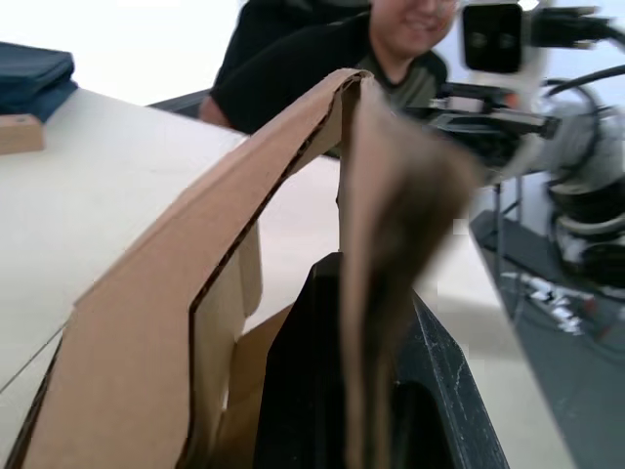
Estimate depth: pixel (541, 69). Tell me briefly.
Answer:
Measured from the camera, pixel (541, 69) is 8.9 in away.
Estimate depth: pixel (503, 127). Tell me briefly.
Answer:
Measured from the camera, pixel (503, 127) is 9.1 in away.
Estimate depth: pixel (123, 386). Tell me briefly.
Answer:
Measured from the camera, pixel (123, 386) is 2.2 in away.
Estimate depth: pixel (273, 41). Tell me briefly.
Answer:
Measured from the camera, pixel (273, 41) is 34.6 in away.
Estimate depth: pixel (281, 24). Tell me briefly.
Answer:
Measured from the camera, pixel (281, 24) is 34.7 in away.
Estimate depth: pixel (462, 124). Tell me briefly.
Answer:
Measured from the camera, pixel (462, 124) is 9.3 in away.
